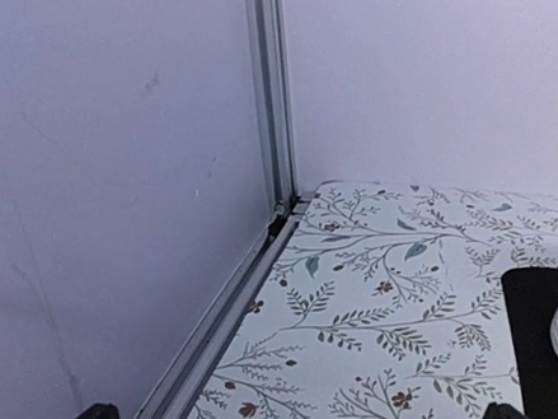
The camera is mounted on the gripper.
how far away is the spot at <164, 45> from the camera in this shot
Reply in plain English. Answer: Maybe 309 mm.
Estimate the camera's range to the spot at <451, 63>. Reply in plain English. Answer: 418 mm, roughly.
Is the spot at <193, 363> or is the spot at <393, 93> the farther one from the camera? Reply in plain English. Answer: The farther one is the spot at <393, 93>.
Which sits further from the lens, the spot at <107, 37> or the spot at <333, 192>? Reply in plain English. Answer: The farther one is the spot at <333, 192>.
